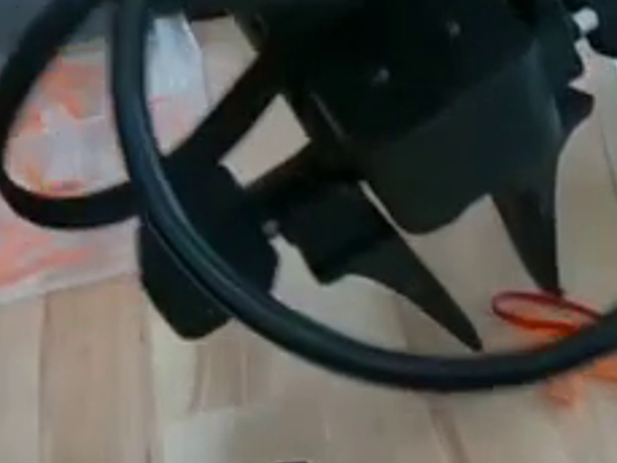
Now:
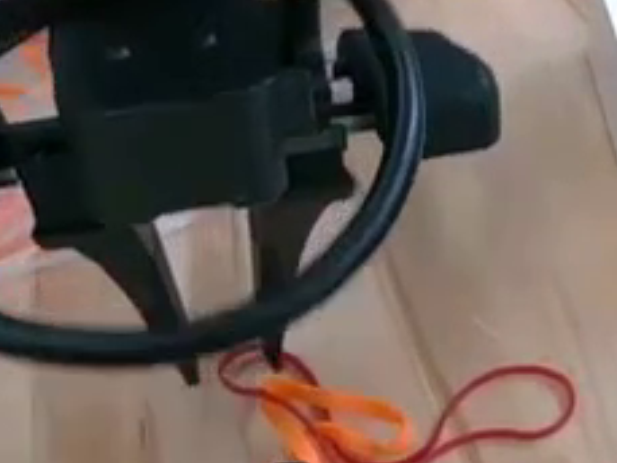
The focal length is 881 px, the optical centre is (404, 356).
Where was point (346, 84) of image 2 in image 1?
moved
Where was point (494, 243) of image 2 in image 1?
[497, 277]
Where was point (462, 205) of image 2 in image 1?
[466, 239]
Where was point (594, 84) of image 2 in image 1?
[597, 121]
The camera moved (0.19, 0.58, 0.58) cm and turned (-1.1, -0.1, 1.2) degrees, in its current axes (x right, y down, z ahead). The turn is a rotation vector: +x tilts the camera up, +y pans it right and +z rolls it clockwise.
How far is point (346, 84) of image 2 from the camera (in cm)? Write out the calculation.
Same point in image 1: it moved, so can't triangulate
Depth ≈ 26.7 cm
